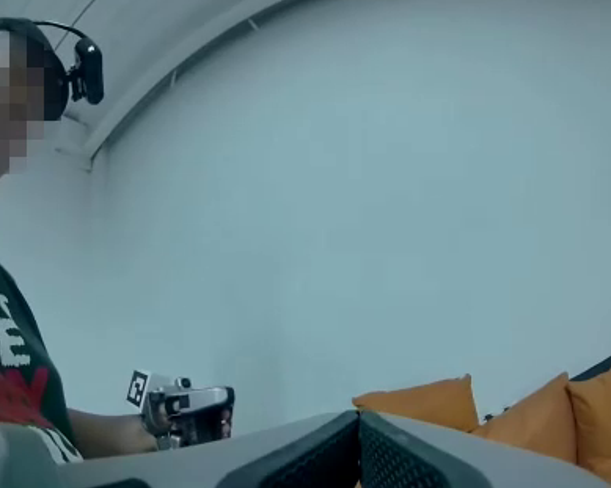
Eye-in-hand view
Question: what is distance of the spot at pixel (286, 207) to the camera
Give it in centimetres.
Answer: 87.8cm or so.

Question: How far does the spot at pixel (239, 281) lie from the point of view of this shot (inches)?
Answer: About 35.1in from the camera.

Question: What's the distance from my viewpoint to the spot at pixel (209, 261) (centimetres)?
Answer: Somewhere near 96.7cm.

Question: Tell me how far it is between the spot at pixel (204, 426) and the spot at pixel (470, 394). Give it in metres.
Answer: About 0.658m apart.

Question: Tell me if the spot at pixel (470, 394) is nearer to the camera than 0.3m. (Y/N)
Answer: N.

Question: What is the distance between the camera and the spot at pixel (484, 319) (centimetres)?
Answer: The camera is 54.6cm from the spot at pixel (484, 319).

